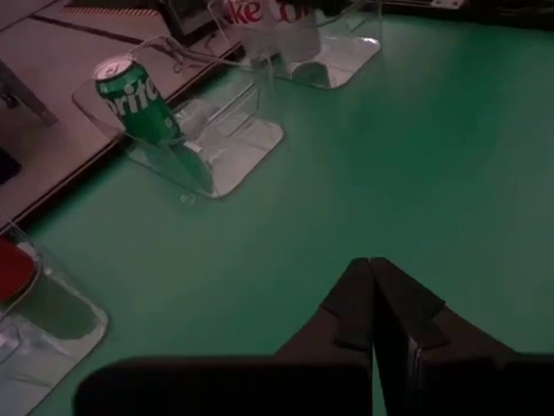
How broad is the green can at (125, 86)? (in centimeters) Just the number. 5.9
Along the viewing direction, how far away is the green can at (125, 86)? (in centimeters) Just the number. 45.9
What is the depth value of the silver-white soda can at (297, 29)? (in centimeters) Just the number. 54.7
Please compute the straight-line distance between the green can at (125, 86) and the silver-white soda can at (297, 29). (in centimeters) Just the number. 25.0
